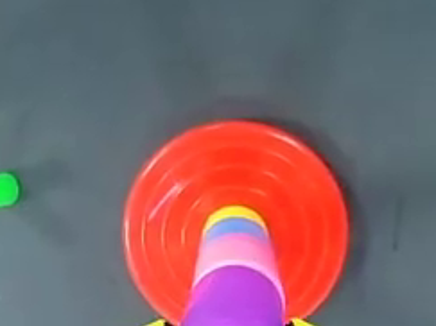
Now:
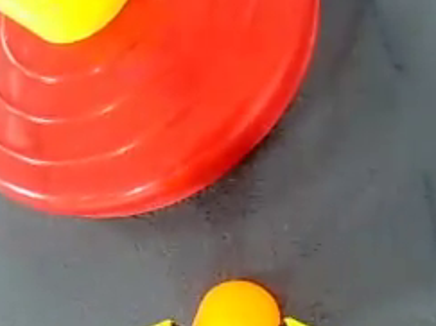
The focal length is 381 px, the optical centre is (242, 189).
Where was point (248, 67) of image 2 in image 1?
[305, 309]
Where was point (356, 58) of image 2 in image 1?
[346, 297]
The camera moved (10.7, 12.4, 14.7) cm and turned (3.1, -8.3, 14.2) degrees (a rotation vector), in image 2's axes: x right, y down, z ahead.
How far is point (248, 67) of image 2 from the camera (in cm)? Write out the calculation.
Same point in image 1: (305, 309)
Lens distortion: too large to triangulate
Estimated depth ≈ 11.1 cm
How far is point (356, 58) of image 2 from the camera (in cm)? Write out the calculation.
Same point in image 1: (346, 297)
Lens distortion: too large to triangulate
Estimated depth ≈ 12.7 cm
